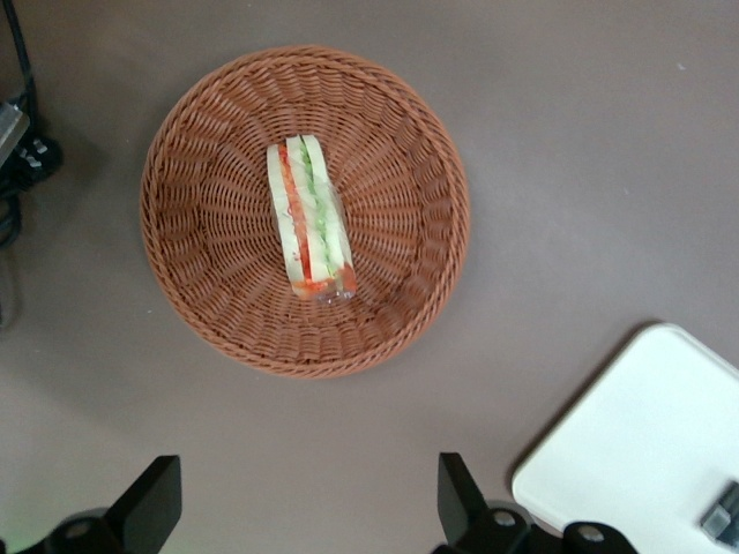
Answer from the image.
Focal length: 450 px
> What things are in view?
A sandwich in a round brown wicker basket, a white flat object with rounded corners, black cables, and black gripper fingers on a grey surface.
> How far apart, point to point, are the surface at (28, 264) and the surface at (361, 276)? [cm]
34.8
> Please determine how far apart the sandwich seen at (310, 216) and the basket seen at (195, 149) are. [cm]
14.1
> Between the surface at (107, 49) and the surface at (293, 298), what's the distance? [cm]
28.9
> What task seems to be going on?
Possibly moving a sandwich into or out of a basket
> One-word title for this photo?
Sandwich
> The surface at (545, 118) is how far from the surface at (607, 229)? [cm]
12.9
